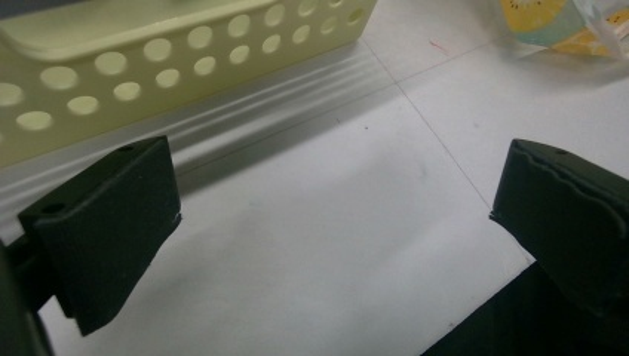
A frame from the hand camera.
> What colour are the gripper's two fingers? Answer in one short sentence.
The gripper's fingers are black.
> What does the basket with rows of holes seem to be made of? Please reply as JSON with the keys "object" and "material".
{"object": "basket with rows of holes", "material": "plastic"}
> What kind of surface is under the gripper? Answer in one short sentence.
It is a smooth, pale white or grey surface with thin lines across it.
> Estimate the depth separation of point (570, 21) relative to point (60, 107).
2.3 in
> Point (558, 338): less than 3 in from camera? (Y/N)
N
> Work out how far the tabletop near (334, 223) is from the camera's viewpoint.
5.4 in
